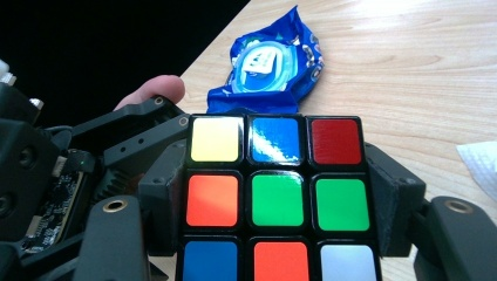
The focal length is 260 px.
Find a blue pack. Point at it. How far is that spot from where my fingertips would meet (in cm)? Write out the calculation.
Where the fingertips would meet: at (267, 155), depth ~ 11.2 cm
Blue pack: at (274, 54), depth ~ 33.3 cm
Ahead = object depth - fingertip depth = 33.3 - 11.2 = 22.1 cm
Right of the fingertips ~ 2.7 cm
Down from the fingertips ~ -11.9 cm
Straight-line distance = sqrt(ahead**2 + right**2 + down**2) = sqrt(22.1**2 + 2.7**2 + (-11.9)**2) = 25.2 cm
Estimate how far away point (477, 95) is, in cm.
20.6
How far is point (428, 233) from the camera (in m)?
0.06
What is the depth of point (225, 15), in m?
0.91
